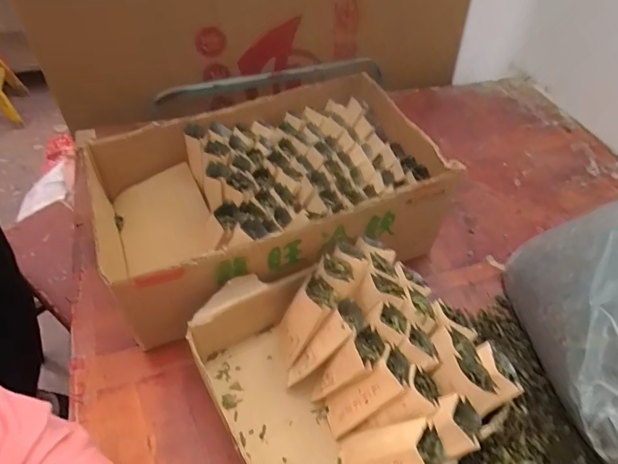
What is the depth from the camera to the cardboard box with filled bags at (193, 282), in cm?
56.2
